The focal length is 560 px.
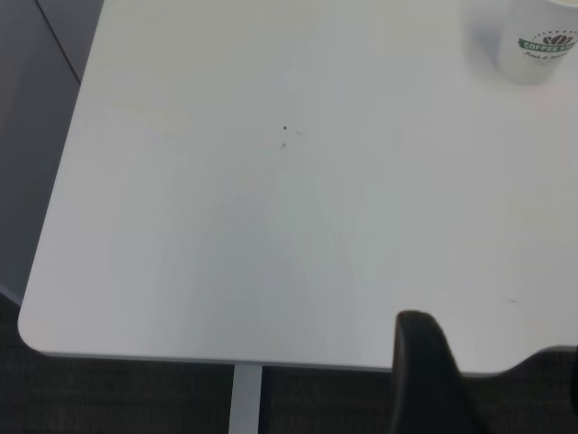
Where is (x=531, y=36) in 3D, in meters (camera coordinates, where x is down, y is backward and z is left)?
(-0.165, -0.519, -0.222)

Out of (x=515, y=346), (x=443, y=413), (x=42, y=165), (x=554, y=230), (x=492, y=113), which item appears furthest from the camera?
(x=42, y=165)

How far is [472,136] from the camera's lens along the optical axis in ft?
1.81

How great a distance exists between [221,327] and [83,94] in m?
0.29

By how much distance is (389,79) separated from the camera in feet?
1.92

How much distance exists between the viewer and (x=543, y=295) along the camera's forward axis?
47.6cm

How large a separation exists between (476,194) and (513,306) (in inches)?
4.28

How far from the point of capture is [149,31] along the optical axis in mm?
625

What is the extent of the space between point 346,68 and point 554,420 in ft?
3.31

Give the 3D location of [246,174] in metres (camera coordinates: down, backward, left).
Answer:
(-0.041, -0.539, 0.041)

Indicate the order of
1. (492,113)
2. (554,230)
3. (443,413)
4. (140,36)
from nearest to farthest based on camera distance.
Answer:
(443,413) → (554,230) → (492,113) → (140,36)

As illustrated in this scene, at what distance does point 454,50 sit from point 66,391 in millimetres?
1106

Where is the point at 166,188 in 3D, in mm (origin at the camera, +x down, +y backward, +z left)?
(-27, -535, 116)

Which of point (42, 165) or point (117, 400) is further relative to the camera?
point (117, 400)

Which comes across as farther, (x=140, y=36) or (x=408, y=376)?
(x=140, y=36)

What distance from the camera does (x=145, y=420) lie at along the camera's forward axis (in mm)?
1235

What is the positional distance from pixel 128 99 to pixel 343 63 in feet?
0.74

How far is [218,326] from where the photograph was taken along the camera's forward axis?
1.552 feet

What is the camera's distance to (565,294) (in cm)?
47.6

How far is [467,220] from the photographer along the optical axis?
510 millimetres

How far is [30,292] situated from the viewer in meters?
0.49

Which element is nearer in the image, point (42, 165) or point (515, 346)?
point (515, 346)

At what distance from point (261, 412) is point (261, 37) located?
2.878 ft
